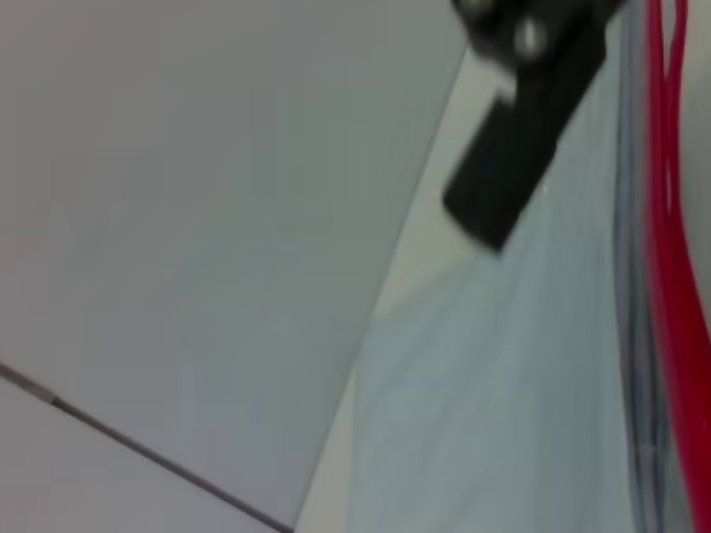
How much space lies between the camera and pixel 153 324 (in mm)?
413

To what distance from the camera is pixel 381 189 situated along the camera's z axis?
1.603ft

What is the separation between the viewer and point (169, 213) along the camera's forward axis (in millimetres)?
421

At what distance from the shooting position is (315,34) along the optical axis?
0.474 m

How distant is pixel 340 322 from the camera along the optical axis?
1.536ft

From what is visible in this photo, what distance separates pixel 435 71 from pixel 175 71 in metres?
0.142

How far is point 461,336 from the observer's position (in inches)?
16.18

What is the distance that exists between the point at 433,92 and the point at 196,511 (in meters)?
0.227

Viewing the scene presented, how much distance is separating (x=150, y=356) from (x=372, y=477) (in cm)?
9.7

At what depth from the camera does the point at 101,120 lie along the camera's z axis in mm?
407

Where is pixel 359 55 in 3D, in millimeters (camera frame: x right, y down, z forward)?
(2, -96, 488)

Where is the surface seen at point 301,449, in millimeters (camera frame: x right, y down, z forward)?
(-23, 77, 449)

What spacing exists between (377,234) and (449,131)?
65 millimetres

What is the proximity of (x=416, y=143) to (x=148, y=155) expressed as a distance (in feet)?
0.461

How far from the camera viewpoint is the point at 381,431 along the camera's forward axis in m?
0.426

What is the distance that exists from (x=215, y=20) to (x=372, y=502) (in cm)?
20.4

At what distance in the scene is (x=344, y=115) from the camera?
1.572ft

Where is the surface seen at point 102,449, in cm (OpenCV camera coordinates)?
(-9.3, 6.8, 39.7)
